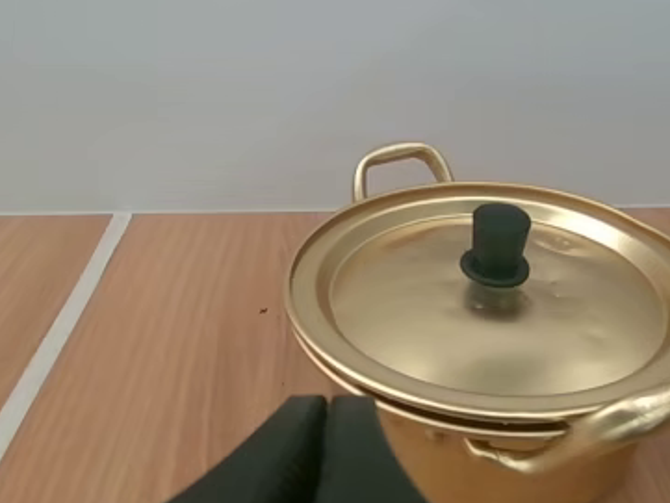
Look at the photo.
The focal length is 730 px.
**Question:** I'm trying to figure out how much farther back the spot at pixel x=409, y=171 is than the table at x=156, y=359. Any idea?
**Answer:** Around 114 mm, I think.

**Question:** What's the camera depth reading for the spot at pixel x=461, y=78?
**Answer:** Estimated at 447 mm.

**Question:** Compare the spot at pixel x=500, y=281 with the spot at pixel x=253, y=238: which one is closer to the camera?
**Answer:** The spot at pixel x=500, y=281 is nearer the lens.

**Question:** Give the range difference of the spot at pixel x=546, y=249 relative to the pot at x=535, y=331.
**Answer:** By about 51 mm.

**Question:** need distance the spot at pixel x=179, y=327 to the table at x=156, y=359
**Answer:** Looks like 27 mm.

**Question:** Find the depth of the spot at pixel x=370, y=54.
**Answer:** Roughly 441 mm.

